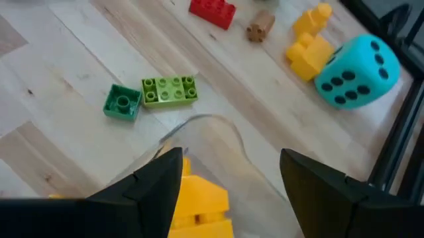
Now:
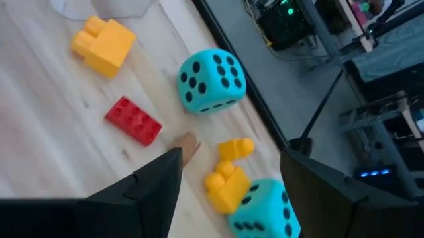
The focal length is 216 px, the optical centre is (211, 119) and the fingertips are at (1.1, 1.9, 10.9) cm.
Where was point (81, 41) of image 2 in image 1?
out of view
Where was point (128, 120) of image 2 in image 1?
[208, 5]
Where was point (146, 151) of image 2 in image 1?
[227, 33]
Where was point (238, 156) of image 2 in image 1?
[315, 24]
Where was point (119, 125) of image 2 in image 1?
[201, 16]
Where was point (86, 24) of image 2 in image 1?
out of view
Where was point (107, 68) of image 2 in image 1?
out of view
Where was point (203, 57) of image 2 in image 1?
out of view
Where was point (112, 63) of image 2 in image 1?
out of view
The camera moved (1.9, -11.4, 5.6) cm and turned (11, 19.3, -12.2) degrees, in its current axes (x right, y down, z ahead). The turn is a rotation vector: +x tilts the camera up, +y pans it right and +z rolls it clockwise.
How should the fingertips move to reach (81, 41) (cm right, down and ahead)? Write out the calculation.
In image 1: out of view, so can't triangulate
Depth ≈ 25.2 cm
Right of the camera ≈ -15.3 cm
Down from the camera ≈ -9.2 cm
Offset = (right, down, depth) - fingertips = (-15.3, -9.2, 25.2) - (1.1, 1.9, 10.9) = (-16.4, -11.1, 14.3) cm
Between the fingers? no
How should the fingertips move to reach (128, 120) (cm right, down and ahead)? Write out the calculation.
In image 1: (208, 5)
Lens distortion: small
With the camera's turn undone = (208, 5) rotated by (-11, -19.3, 12.2) degrees = (155, 44)
Shift in y = 44 - 120 = -76 px
Pixels from centre = 44 - 119 = -75 px
Depth = (focal length · move down - pixels from centre · move ahead) / shift = (216 · (-11.4) - (-75) · 5.6) / (-76) = (-2462.4 - (-420)) / (-76) = -2042.4 / (-76) = 26.9 cm
Right of the camera = (x - centre x) · depth / focal length = (128 - 211) · 26.9 / 216 = -10.3 cm
Down from the camera = (y - centre y) · depth / focal length = (120 - 119) · 26.9 / 216 = 0.1 cm
Offset = (right, down, depth) - fingertips = (-10.3, 0.1, 26.9) - (1.1, 1.9, 10.9) = (-11.4, -1.8, 16.0) cm
Between the fingers? no
